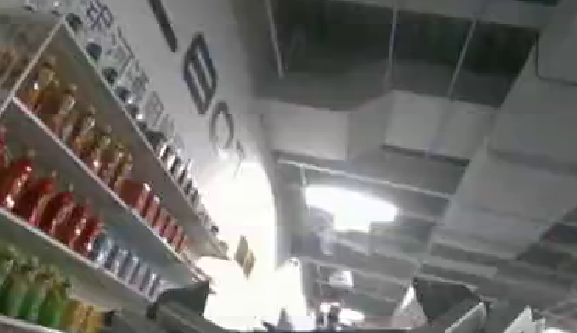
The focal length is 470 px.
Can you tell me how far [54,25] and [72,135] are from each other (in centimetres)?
47.4

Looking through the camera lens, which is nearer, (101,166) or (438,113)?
(101,166)

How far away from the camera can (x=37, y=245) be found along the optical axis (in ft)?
5.90

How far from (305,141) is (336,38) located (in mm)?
1187

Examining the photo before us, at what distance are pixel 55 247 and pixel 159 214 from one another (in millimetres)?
920

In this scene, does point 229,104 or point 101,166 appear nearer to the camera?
point 101,166

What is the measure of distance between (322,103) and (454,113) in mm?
1331

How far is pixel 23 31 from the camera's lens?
163.5 centimetres

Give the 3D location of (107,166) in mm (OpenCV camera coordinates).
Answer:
(-822, 1, 2117)

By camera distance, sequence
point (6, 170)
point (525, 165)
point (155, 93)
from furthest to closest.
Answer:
1. point (525, 165)
2. point (155, 93)
3. point (6, 170)

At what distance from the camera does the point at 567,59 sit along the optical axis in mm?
3036

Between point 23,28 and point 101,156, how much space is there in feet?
2.05

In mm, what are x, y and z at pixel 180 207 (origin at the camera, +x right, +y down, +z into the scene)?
(-721, 272, 3105)

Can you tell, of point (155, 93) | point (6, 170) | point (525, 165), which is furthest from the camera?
point (525, 165)

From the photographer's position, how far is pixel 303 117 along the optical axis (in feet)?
16.36

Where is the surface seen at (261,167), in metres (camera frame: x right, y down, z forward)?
(-0.327, 0.020, 5.731)

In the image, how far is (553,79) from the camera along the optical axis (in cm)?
322.3

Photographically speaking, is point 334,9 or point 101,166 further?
point 334,9

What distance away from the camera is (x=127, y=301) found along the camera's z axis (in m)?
2.85

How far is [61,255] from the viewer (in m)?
1.92

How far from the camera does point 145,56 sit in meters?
2.82

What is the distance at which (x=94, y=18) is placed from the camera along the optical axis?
230.4 cm

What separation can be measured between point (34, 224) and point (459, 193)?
4.50m
